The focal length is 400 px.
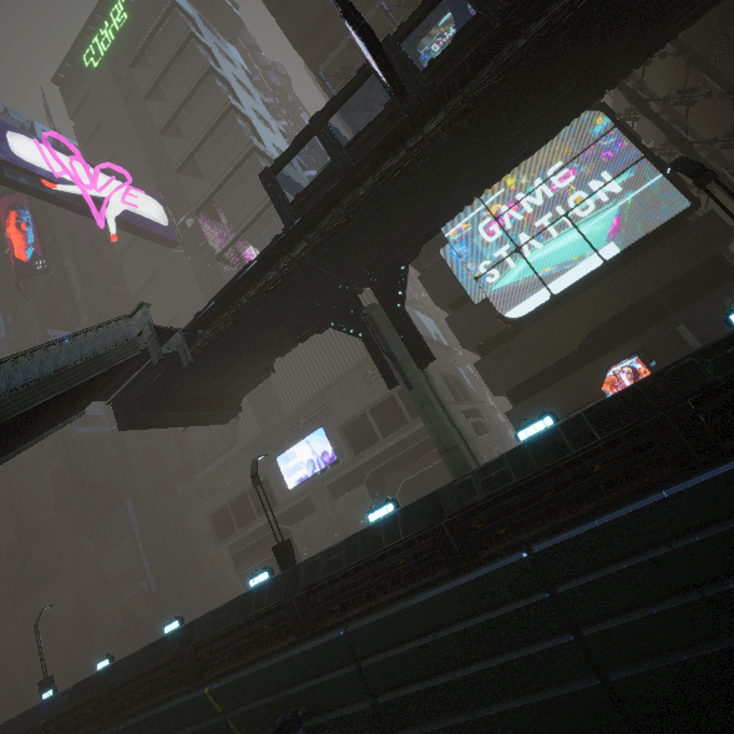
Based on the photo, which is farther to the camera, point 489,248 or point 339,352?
point 339,352

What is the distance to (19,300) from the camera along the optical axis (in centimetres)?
5605

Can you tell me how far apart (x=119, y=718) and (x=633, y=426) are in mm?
22501

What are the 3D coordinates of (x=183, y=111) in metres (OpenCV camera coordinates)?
(-19.40, -27.09, 42.83)

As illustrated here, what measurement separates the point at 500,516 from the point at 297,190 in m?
15.2

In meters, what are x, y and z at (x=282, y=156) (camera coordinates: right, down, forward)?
(-3.17, -7.91, 15.10)

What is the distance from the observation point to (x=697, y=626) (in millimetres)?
7857

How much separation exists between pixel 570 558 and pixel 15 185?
40.5 m

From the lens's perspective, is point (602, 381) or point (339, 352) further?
point (339, 352)

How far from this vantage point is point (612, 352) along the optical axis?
59.4 feet

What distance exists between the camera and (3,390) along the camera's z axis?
10908mm

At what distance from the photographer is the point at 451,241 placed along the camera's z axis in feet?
71.9

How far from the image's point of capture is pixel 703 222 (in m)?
16.9

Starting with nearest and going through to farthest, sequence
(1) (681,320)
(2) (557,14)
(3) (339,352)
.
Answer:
1. (2) (557,14)
2. (1) (681,320)
3. (3) (339,352)

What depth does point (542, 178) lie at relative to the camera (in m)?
19.9

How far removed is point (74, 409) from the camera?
15232 millimetres

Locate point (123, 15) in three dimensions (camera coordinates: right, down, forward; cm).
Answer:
(-2894, -4190, 4834)

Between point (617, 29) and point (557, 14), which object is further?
point (617, 29)

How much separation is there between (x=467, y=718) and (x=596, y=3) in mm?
19054

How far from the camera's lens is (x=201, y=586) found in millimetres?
38322

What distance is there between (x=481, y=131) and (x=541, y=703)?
15.9 m

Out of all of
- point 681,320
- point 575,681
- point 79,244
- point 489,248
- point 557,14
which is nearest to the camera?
point 575,681

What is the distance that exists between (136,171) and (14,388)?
43738 millimetres
